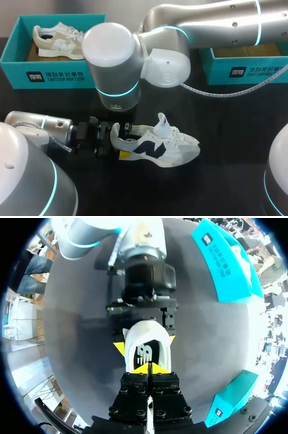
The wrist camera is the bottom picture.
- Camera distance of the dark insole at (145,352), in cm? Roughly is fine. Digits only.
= 18
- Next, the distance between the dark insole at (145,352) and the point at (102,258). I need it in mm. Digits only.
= 296
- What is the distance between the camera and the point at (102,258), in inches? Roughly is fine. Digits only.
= 8
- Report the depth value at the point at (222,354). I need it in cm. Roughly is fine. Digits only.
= 28
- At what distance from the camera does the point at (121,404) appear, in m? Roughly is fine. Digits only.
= 0.05
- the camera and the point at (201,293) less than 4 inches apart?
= No.
